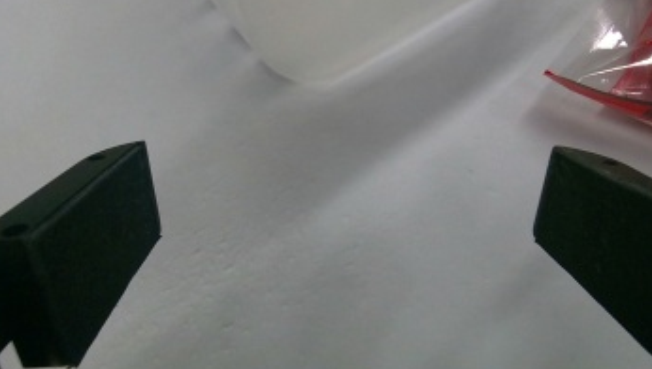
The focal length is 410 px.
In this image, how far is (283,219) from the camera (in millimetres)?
143

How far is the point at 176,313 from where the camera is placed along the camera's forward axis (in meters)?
0.131

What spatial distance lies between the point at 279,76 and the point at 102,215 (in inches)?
4.43

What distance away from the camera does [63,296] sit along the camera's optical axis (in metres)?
0.063

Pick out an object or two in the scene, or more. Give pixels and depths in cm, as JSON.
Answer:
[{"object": "bin", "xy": [343, 0], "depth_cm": 13.2}]

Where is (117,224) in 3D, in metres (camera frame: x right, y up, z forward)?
(-0.040, -0.008, 0.078)

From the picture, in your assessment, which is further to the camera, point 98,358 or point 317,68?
point 317,68

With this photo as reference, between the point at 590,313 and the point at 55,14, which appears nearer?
the point at 590,313

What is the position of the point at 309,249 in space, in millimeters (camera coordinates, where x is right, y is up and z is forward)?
(-5, -22, 138)

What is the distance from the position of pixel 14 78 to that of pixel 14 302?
0.547 ft

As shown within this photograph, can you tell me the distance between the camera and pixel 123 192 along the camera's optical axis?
0.080 m

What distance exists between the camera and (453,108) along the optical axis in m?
0.160

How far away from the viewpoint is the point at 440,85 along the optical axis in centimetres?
16.5

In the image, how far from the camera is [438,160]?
0.150 m

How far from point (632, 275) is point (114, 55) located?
0.201 metres

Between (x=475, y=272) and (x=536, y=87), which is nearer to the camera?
(x=475, y=272)

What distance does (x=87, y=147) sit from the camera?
161 millimetres

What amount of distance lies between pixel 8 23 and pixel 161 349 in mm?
184
